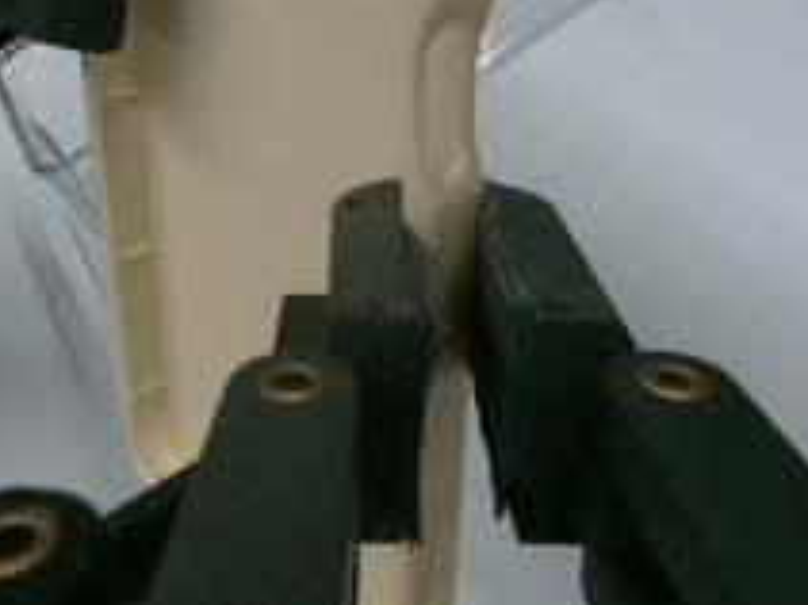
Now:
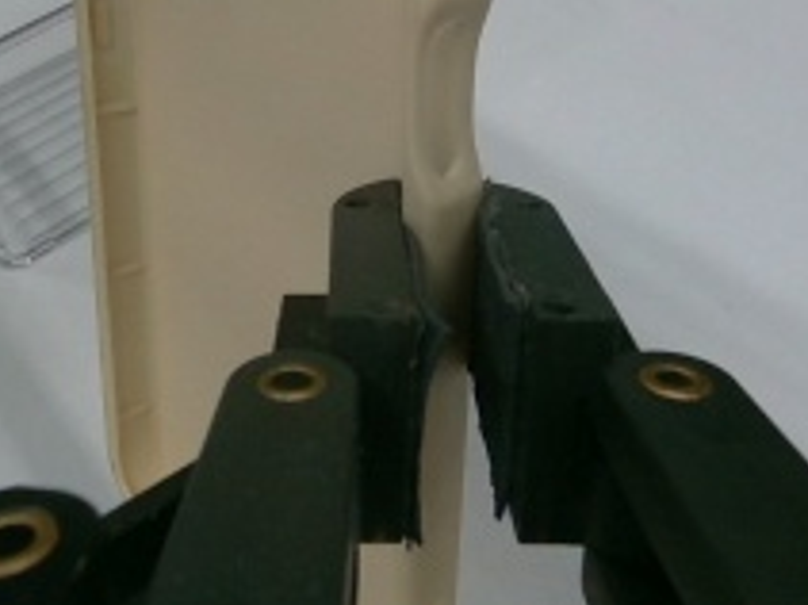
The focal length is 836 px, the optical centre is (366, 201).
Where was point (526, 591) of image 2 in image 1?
[564, 570]
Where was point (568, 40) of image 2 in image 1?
[637, 65]
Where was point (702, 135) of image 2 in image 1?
[759, 150]
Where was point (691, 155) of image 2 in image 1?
[746, 170]
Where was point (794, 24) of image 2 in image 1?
out of view
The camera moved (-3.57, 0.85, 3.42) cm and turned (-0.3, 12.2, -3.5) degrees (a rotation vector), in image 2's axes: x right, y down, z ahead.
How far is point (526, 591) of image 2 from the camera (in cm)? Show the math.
Same point in image 1: (564, 570)
Lens distortion: small
Corrected for the turn = (564, 570) rotated by (0.3, -12.2, 3.5) degrees = (360, 562)
Disparity in x = 360 - 526 = -166 px
Pixels from centre = 360 - 366 = -6 px
Depth = (focal length × move right - pixels from centre × move ahead) / disparity = (836 × (-3.57) - (-6) × 3.42) / (-166) = (-2984.52 - (-20.52)) / (-166) = -2964 / (-166) = 17.9 cm
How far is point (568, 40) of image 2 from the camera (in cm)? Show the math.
Same point in image 1: (637, 65)
Lens distortion: small
Corrected for the turn = (637, 65) rotated by (0.3, -12.2, 3.5) degrees = (458, 77)
Disparity in x = 458 - 568 = -110 px
Pixels from centre = 458 - 366 = 92 px
Depth = (focal length × move right - pixels from centre × move ahead) / disparity = (836 × (-3.57) - 92 × 3.42) / (-110) = (-2984.52 - 314.64) / (-110) = -3299.16 / (-110) = 30.0 cm
